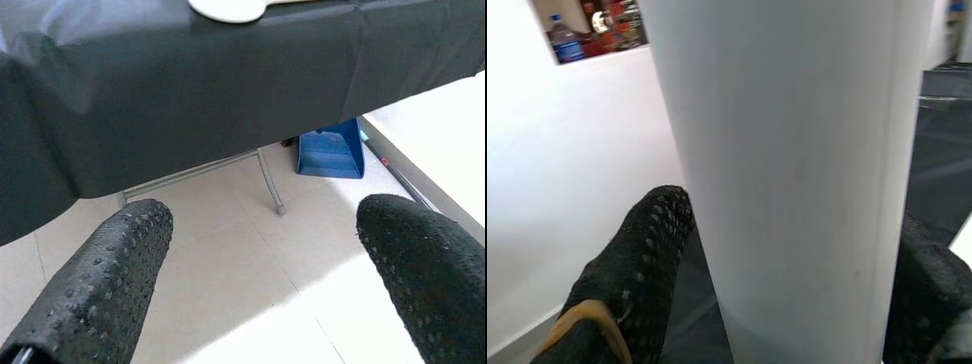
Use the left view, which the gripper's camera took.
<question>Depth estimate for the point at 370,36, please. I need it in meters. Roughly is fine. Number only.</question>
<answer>0.34</answer>
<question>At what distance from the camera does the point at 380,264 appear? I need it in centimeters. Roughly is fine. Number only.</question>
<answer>9</answer>
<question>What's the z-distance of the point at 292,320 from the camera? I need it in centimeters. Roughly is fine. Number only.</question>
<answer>78</answer>
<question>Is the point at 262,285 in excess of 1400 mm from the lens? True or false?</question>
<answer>False</answer>
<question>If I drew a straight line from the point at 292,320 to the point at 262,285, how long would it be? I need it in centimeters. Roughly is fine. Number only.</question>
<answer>12</answer>
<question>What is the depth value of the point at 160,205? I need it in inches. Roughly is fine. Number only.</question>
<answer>4</answer>
